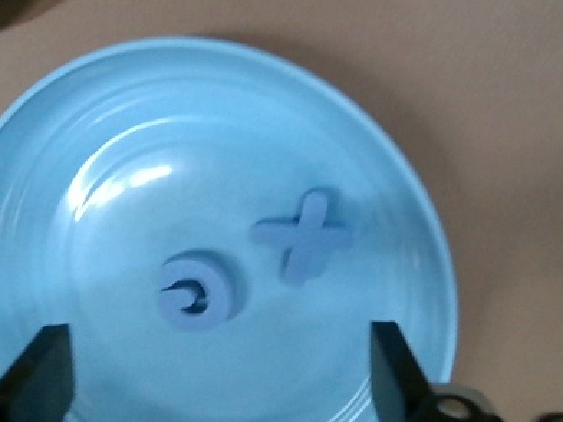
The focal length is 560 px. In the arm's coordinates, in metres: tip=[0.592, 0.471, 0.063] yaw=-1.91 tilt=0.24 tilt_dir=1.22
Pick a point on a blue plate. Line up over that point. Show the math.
Blue plate: pixel (187, 201)
Where the gripper would land: (264, 267)
Gap right in the picture: about -0.031 m
Gap up in the picture: about 0.025 m
Picture right, in the arm's axes = (cos(yaw), sin(yaw)) = (cos(-1.91), sin(-1.91)) = (-0.333, -0.943)
Picture up, in the arm's axes = (-sin(yaw), cos(yaw)) = (0.943, -0.333)
Move = gap right * picture right + gap up * picture up = -0.031 * (-0.333, -0.943) + 0.025 * (0.943, -0.333) = (0.034, 0.021) m
Target = tip + move = (0.592, 0.471) + (0.034, 0.021) = (0.626, 0.492) m
Distance to move = sqrt(0.034^2 + 0.021^2) = 0.040 m
Lined up before moving (within 0.02 m)? 0.040 >= 0.02, so no
